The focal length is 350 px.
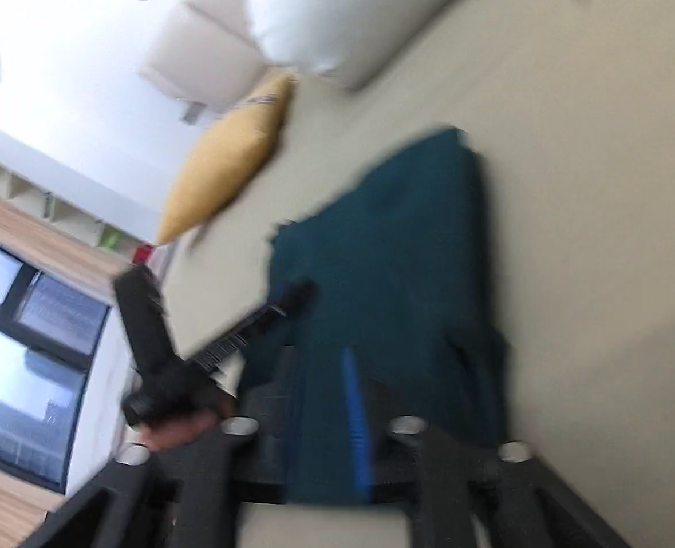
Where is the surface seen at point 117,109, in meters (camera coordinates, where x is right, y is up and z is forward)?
(-1.425, 1.074, 1.777)

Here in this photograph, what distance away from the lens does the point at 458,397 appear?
0.15 meters

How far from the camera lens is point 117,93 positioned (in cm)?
168.3

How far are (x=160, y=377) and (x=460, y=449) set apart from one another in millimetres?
221

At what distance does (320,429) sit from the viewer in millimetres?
210

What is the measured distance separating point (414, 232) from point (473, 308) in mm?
70

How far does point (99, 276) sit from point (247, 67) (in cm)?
206.0

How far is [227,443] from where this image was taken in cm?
6.8

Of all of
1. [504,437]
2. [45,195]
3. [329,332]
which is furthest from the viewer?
[45,195]

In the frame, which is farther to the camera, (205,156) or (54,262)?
(54,262)

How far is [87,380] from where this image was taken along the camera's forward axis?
2.18 m

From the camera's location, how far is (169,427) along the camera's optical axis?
0.723ft

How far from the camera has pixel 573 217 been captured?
13.4 centimetres

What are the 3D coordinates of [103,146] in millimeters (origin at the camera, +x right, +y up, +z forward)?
(-1631, 893, 1947)

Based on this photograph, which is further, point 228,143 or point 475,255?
point 228,143

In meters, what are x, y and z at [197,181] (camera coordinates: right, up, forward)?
(-0.309, 0.206, 0.716)

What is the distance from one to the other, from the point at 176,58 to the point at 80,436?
2682 mm

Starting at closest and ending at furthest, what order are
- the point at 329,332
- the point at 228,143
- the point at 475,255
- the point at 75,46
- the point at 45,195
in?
the point at 475,255 → the point at 329,332 → the point at 228,143 → the point at 75,46 → the point at 45,195

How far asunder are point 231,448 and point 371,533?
0.427 feet

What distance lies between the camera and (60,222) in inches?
89.55

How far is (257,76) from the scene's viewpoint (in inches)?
60.23

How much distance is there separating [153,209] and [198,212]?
163.3cm

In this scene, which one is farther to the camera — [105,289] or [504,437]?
[105,289]
